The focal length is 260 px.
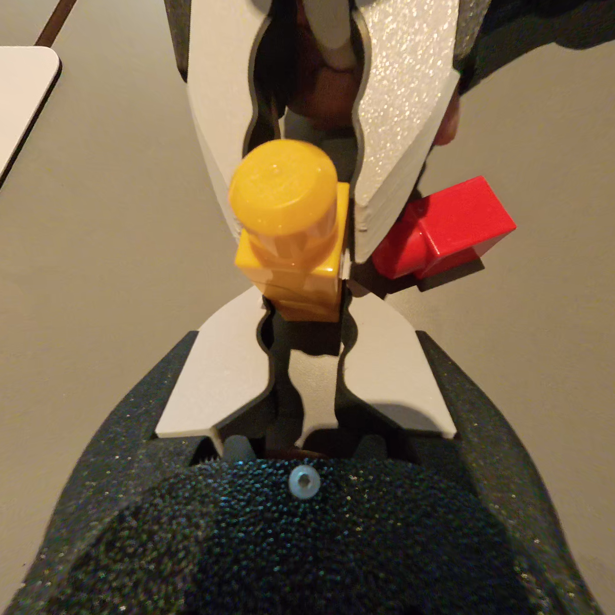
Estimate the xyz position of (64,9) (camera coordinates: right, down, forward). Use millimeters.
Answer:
(-235, -288, 249)

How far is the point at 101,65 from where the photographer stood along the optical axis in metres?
0.223

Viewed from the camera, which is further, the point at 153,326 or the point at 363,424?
the point at 153,326

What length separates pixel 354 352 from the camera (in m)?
0.085

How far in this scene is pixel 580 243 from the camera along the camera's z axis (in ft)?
0.465

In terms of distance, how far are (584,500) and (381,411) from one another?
12.7cm

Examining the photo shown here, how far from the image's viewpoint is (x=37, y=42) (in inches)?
9.49

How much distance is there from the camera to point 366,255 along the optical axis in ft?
0.289

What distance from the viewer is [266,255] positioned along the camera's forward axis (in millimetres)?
73

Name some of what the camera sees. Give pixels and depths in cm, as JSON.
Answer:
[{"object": "red block", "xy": [446, 229], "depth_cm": 11.9}]

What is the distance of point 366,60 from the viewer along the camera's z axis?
71 millimetres

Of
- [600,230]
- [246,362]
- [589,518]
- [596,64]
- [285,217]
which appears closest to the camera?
[285,217]

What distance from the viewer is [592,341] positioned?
0.424ft

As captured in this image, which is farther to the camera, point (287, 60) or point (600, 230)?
point (600, 230)

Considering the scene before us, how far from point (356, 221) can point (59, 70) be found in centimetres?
33.0

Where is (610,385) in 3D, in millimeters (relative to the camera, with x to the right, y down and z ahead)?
(145, 37, 123)

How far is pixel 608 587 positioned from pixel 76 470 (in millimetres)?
197

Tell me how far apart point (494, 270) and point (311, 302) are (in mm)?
111
